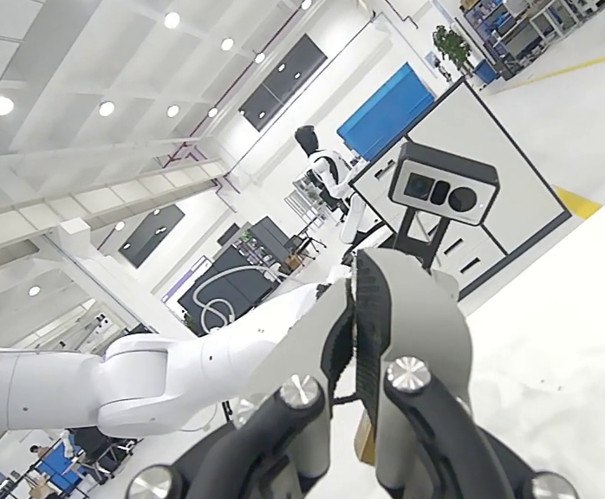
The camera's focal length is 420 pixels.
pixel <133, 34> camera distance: 4.72 metres.
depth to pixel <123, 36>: 4.65 metres.
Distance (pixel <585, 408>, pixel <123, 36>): 5.42 metres.
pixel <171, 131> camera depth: 6.96 metres.
